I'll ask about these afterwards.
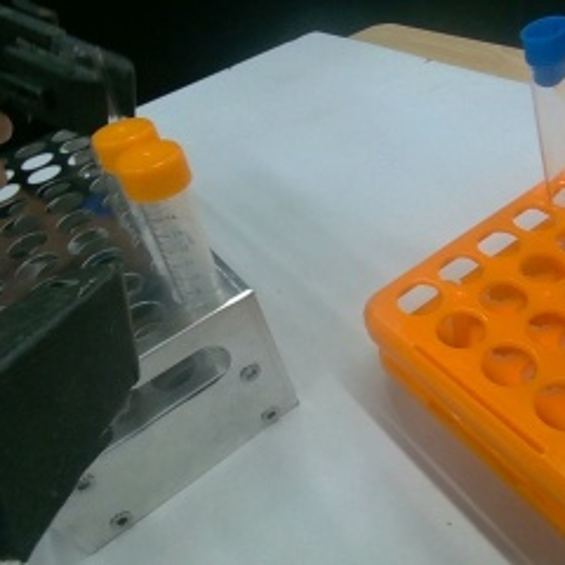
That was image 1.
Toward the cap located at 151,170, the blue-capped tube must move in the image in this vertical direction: down.
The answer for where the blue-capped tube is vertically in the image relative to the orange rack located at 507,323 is up.
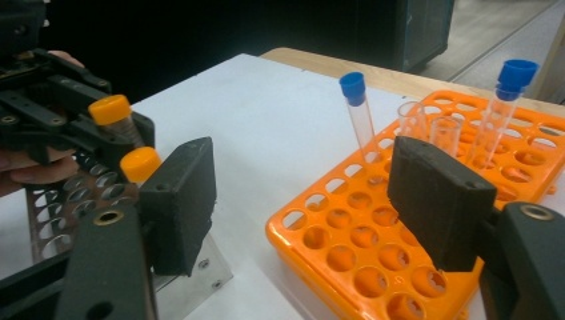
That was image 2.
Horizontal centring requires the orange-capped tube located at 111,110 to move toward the right.
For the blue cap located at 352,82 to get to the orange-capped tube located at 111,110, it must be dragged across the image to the left.
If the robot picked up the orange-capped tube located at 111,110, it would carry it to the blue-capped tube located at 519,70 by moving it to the right in the frame.
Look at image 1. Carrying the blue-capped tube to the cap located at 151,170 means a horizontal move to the left in the frame.
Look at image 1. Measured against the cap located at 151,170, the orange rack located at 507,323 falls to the right in the image.
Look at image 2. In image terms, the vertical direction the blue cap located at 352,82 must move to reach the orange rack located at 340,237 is down.
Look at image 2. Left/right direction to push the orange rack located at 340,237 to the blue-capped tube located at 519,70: right.
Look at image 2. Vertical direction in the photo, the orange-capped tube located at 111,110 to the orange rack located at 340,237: down.
